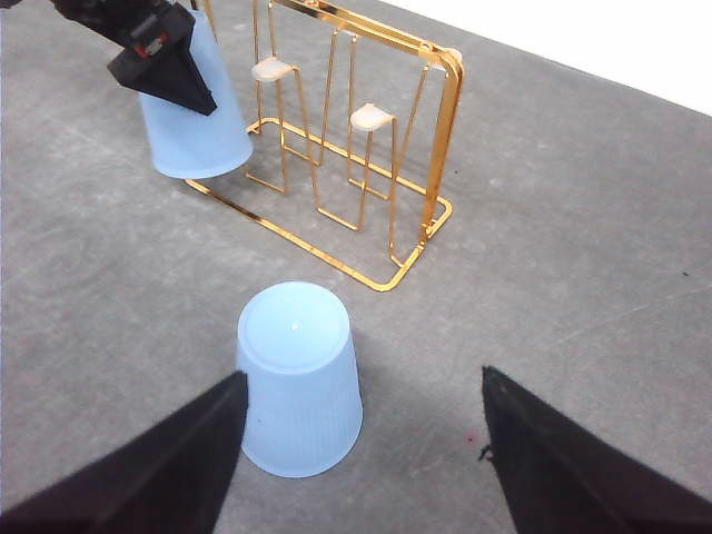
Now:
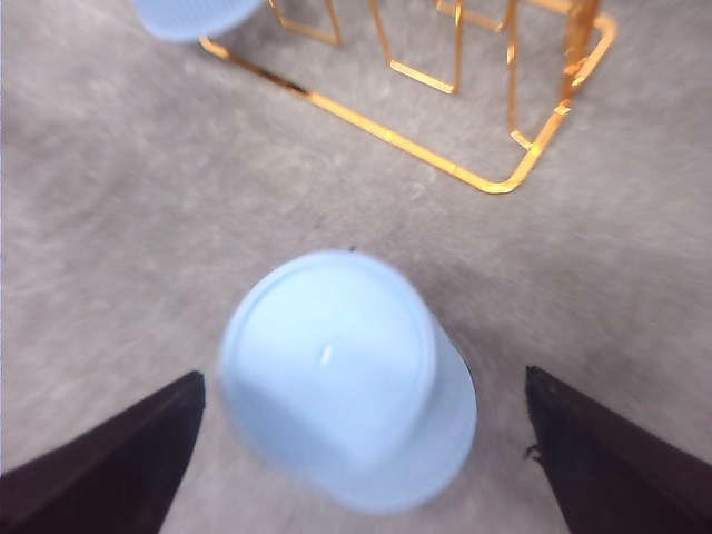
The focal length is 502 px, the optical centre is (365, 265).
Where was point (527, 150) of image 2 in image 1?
[400, 268]
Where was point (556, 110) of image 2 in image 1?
[417, 246]
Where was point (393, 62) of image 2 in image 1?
[319, 208]
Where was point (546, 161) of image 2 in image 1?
[411, 275]
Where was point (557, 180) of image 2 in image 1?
[416, 286]
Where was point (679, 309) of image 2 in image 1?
[482, 362]
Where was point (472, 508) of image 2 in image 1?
[357, 477]
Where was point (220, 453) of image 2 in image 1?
hidden
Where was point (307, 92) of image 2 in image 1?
[261, 219]
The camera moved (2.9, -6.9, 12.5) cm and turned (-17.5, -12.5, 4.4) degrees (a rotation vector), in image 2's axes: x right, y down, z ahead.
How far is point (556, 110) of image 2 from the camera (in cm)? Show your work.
Same point in image 1: (417, 246)
Lens distortion: small
With the camera's turn undone = (417, 246) rotated by (17.5, 12.5, -4.4) degrees = (532, 71)
Parallax in y = 71 − 110 = -39 px
Pixels from centre = 71 − 265 = -194 px
Depth = (focal length × move down − pixels from centre × move ahead) ÷ parallax = (502 × (-6.9) − (-194) × 12.5) ÷ (-39) = (-3463.8 − (-2425)) ÷ (-39) = -1038.8 ÷ (-39) = 26.6 cm
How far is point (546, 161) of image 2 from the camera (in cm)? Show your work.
Same point in image 1: (411, 275)
Lens distortion: small
With the camera's turn undone = (411, 275) rotated by (17.5, 12.5, -4.4) degrees = (525, 105)
Parallax in y = 105 − 161 = -56 px
Pixels from centre = 105 − 265 = -160 px
Depth = (focal length × move down − pixels from centre × move ahead) ÷ parallax = (502 × (-6.9) − (-160) × 12.5) ÷ (-56) = (-3463.8 − (-2000)) ÷ (-56) = -1463.8 ÷ (-56) = 26.1 cm
